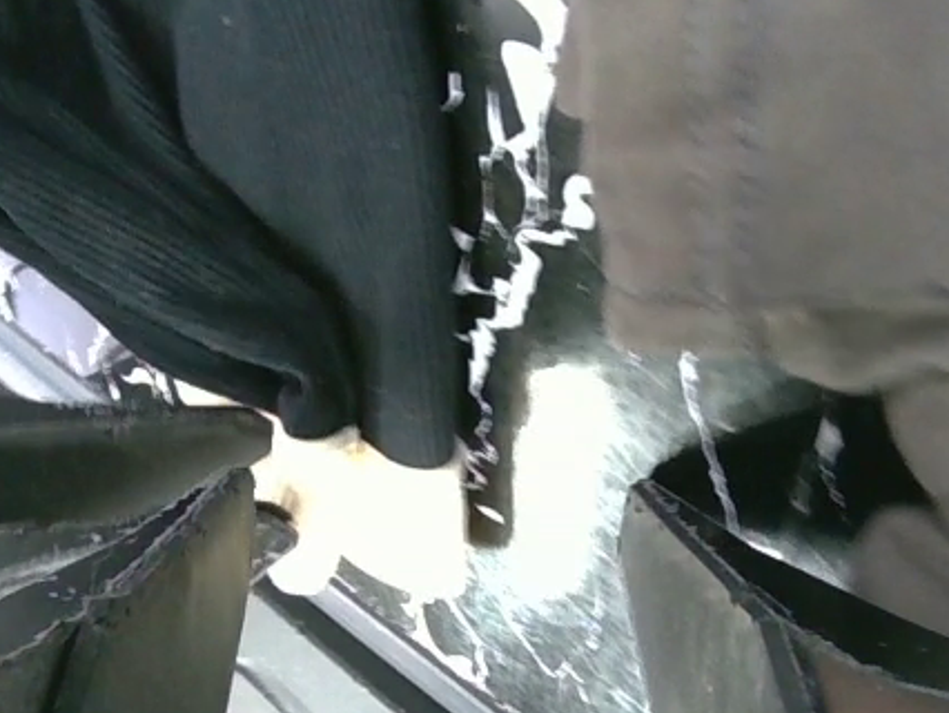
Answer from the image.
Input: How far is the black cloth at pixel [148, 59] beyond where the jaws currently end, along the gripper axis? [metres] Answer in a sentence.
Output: The forward offset of the black cloth at pixel [148, 59] from the gripper's fingertips along the approach axis is 0.067 m.
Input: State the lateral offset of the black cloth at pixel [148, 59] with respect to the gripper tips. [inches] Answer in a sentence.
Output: The lateral shift required before the jaws line up with the black cloth at pixel [148, 59] is 2.0 in to the left.
